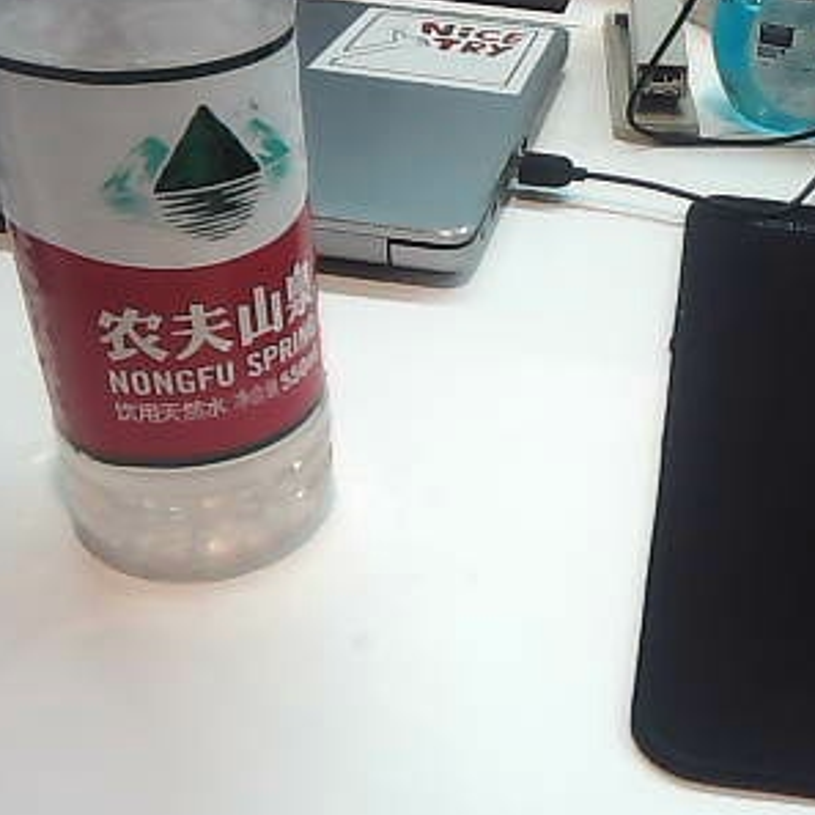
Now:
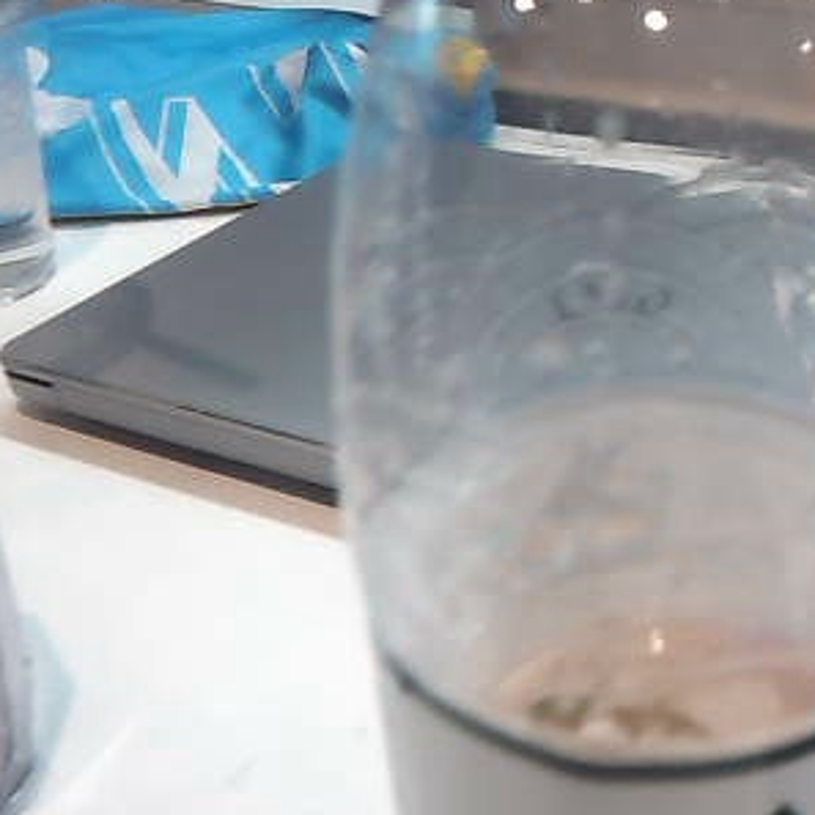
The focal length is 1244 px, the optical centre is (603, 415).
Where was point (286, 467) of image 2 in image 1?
out of view
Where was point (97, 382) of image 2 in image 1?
out of view
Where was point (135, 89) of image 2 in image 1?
out of view
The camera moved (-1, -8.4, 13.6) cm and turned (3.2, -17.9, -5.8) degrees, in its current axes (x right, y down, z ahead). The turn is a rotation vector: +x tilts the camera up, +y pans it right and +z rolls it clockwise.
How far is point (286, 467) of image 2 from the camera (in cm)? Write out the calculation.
Match in image 1: out of view, so can't triangulate
Depth by eye ≈ 35.6 cm
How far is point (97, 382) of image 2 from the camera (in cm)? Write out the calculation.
Match in image 1: out of view, so can't triangulate
Depth by eye ≈ 37.8 cm
